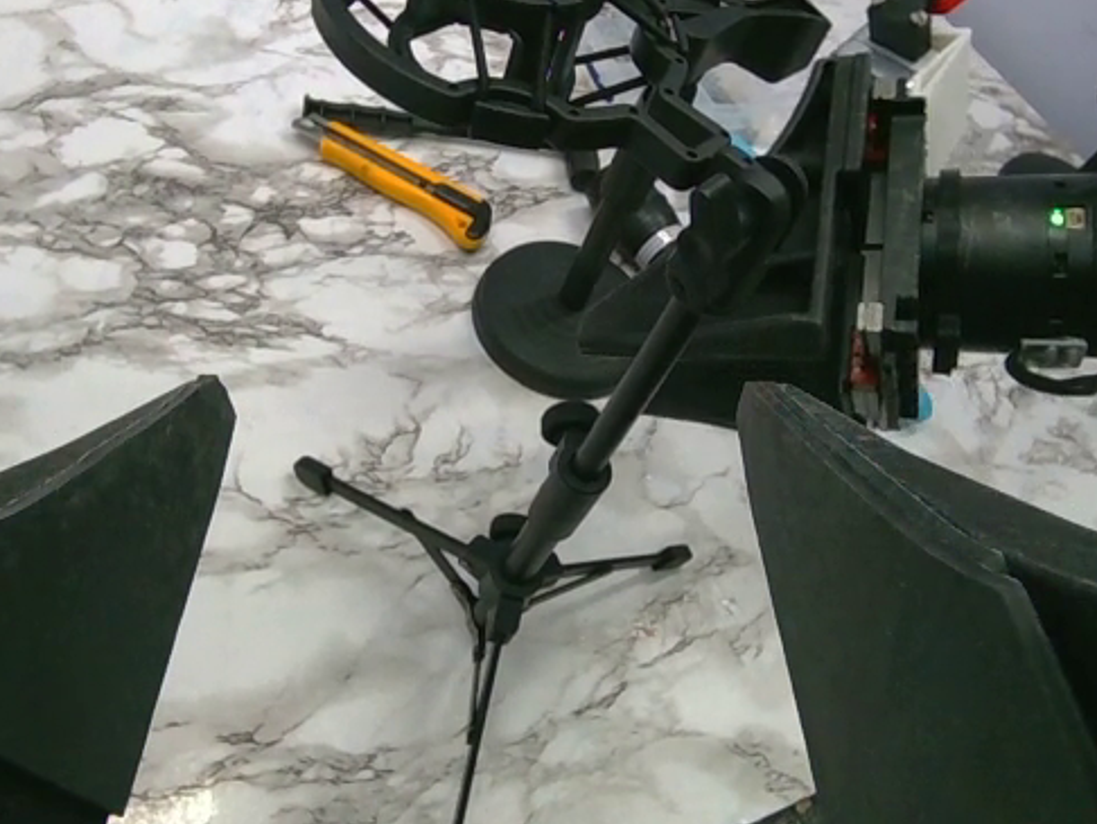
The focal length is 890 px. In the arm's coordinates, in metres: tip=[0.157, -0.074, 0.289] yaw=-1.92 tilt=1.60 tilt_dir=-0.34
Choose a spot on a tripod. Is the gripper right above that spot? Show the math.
Tripod: pixel (743, 211)
Going straight down, the gripper lands at: (338, 787)
Offset right in the image ≈ 0.055 m
Offset up in the image ≈ 0.057 m
Image right, in the arm's axes = (cos(yaw), sin(yaw)) = (cos(-1.92), sin(-1.92)) = (-0.342, -0.940)
Image up, in the arm's axes = (-sin(yaw), cos(yaw)) = (0.940, -0.342)
Move = offset right × image right + offset up × image up = 0.055 × (-0.342, -0.940) + 0.057 × (0.940, -0.342) = (0.035, -0.071) m
Goal = tip + move = (0.157, -0.074) + (0.035, -0.071) = (0.192, -0.145) m
Length of the move = √(0.035² + (-0.071)²) = 0.079 m
Lined up (within 0.02 m)? 0.079 ≥ 0.02, so no
